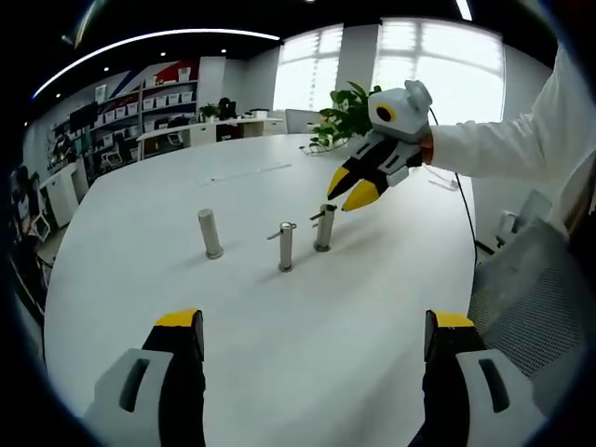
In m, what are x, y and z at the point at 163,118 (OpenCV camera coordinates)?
(-3.777, -2.740, 3.414)

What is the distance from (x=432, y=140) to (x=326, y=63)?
11.753 feet

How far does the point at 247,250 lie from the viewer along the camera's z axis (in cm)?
26.4

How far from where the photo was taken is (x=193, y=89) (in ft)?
11.583

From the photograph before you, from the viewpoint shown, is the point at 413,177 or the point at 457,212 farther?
the point at 413,177

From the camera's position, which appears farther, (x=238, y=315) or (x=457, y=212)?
(x=457, y=212)

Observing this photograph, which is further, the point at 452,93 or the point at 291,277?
the point at 452,93

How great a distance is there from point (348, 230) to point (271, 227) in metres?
0.130

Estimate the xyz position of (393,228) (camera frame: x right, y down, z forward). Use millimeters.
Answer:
(159, 6, 355)

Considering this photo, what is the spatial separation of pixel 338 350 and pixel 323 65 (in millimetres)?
3843

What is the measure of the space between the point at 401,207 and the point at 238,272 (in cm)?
39.1

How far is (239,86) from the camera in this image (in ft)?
14.351

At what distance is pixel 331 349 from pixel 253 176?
1.496 feet

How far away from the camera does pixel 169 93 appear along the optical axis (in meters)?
3.162

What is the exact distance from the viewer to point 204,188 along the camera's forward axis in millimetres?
419

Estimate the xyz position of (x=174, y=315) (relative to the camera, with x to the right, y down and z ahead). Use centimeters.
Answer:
(-7.4, 4.9, 7.9)

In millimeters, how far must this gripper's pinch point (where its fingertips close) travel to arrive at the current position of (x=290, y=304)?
92

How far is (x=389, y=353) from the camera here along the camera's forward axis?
0.155m

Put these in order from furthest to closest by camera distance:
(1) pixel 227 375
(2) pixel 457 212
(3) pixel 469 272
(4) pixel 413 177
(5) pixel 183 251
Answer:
1. (4) pixel 413 177
2. (2) pixel 457 212
3. (3) pixel 469 272
4. (5) pixel 183 251
5. (1) pixel 227 375

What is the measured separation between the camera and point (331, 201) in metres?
0.415

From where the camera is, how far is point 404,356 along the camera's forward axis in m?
0.150

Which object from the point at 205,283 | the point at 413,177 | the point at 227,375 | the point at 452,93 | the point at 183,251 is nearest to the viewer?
the point at 227,375

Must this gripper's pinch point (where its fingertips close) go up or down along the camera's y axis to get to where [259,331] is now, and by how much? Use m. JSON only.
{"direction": "down", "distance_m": 0.044}

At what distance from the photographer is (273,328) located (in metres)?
0.173

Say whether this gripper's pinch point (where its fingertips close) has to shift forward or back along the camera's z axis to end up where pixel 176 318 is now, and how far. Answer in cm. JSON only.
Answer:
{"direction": "back", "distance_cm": 3.9}

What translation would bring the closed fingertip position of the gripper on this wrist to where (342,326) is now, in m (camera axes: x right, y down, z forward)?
(0.029, 0.045, 0.067)

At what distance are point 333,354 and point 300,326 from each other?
44mm
